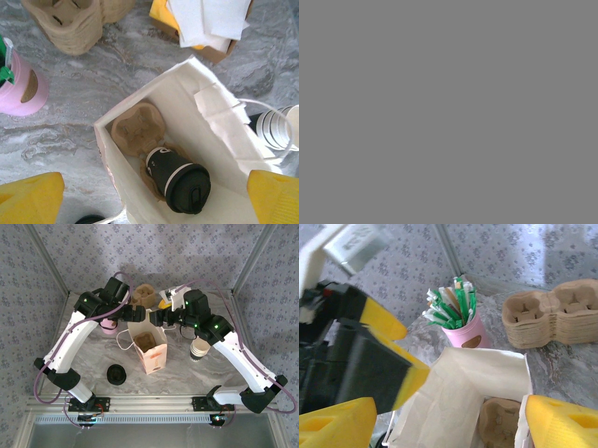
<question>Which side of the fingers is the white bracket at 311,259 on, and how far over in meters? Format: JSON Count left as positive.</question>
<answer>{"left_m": 0.09}</answer>
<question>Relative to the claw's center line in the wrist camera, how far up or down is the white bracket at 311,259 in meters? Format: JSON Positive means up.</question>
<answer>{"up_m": 0.07}</answer>
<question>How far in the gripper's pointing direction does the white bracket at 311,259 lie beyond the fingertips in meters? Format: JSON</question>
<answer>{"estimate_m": 0.06}</answer>
